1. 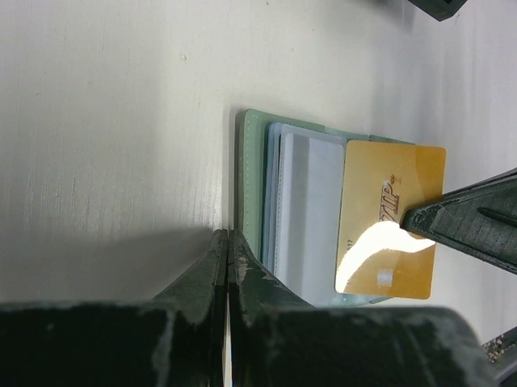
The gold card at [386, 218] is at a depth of 19.6 cm.
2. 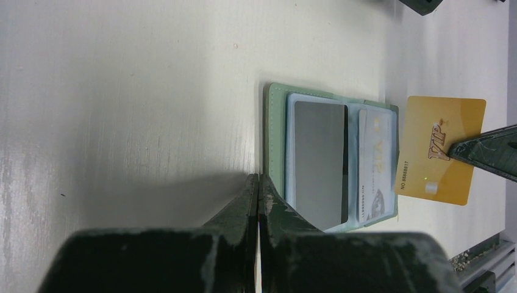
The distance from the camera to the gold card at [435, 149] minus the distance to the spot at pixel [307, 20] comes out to 3.4 cm.
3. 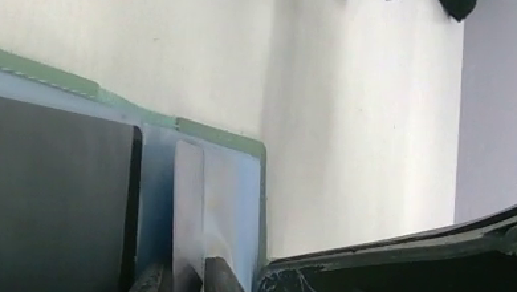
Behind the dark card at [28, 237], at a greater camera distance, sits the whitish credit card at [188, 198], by 4.1 cm.
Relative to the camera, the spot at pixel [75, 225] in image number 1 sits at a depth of 11.3 cm.
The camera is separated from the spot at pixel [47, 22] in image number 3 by 12.2 cm.
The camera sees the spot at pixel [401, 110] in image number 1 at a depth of 25.7 cm.
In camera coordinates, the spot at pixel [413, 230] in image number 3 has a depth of 44.9 cm.
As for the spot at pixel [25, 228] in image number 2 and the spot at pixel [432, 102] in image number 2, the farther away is the spot at pixel [432, 102] in image number 2.
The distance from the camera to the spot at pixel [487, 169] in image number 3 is 70.9 cm.
